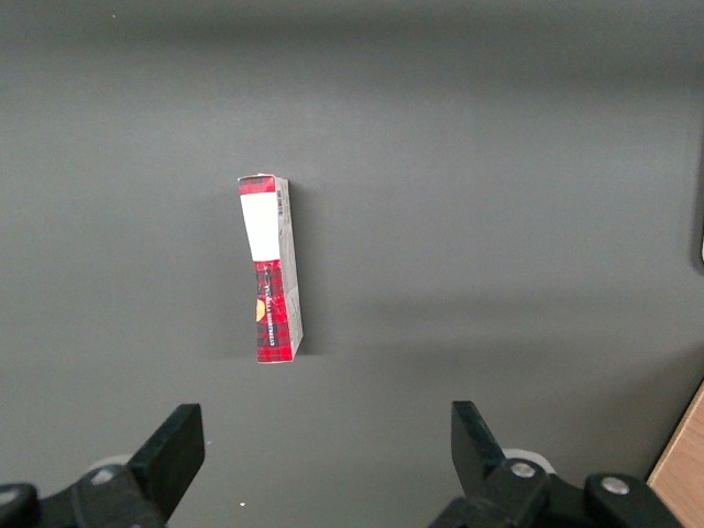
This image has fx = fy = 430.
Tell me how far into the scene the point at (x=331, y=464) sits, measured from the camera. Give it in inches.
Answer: 23.2 in
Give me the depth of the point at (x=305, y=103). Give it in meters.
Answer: 0.499 m
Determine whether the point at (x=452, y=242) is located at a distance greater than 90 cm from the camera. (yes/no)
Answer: no
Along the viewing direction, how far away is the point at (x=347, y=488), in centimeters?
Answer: 59.9 cm
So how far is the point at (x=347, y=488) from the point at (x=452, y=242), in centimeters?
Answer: 37.4 cm
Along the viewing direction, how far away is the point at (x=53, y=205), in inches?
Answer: 20.5 in
